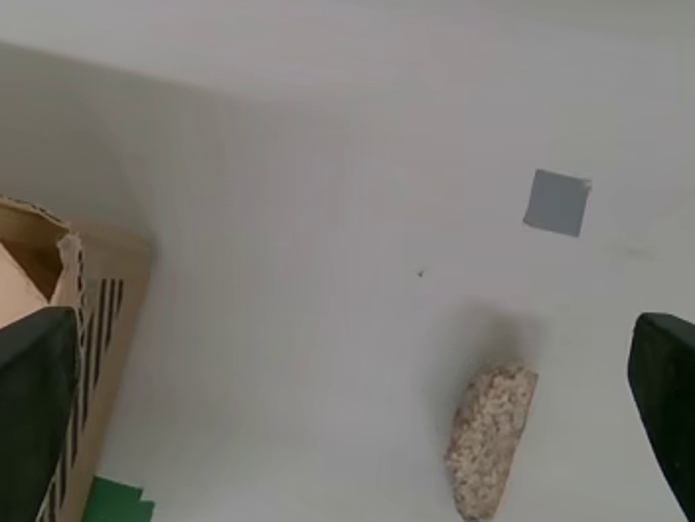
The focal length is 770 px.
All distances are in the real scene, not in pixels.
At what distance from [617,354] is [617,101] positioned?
4.44 inches

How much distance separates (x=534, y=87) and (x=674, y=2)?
7.5cm

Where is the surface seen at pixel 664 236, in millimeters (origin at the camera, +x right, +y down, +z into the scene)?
(139, -11, 349)

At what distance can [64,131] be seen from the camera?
358 mm

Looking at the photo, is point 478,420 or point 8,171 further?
point 8,171

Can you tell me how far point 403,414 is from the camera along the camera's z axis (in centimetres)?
34.9

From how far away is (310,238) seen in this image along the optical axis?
0.353m

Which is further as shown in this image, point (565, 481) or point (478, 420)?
point (565, 481)

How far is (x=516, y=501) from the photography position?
0.346 meters

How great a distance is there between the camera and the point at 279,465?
1.146 feet

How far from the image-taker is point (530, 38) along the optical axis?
1.164 ft

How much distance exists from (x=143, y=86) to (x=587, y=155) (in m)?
0.209

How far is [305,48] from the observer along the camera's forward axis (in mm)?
357

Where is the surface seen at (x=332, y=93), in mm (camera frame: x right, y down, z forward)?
(-7, -78, 356)

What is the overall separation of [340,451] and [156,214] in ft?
0.448

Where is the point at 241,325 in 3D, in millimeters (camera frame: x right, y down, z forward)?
(-49, 29, 352)

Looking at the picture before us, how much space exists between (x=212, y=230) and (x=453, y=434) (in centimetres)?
13.9

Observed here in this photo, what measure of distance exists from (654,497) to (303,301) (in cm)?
17.2

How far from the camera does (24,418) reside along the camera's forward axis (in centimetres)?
8.9

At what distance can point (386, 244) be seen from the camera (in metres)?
0.352

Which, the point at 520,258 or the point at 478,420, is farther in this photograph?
the point at 520,258
